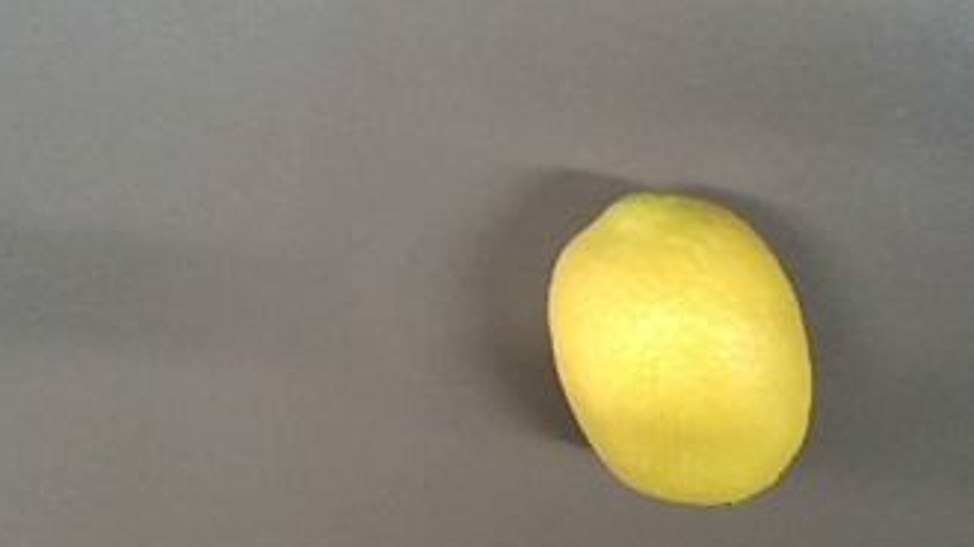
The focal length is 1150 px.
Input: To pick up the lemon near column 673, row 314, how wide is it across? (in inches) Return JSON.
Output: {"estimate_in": 2.4}
